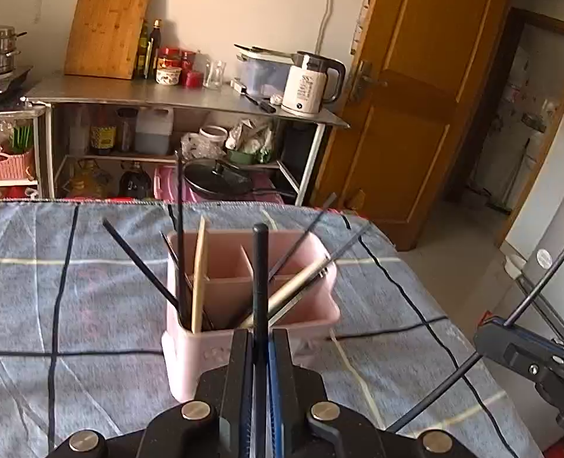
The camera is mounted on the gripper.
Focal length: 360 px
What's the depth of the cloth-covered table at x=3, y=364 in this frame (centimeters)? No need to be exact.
Roughly 27 cm.
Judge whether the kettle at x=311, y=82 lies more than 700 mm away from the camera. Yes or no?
Yes.
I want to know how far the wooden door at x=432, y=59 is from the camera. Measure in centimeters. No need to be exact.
Roughly 144 cm.
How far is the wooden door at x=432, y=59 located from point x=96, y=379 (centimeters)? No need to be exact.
Roughly 171 cm.
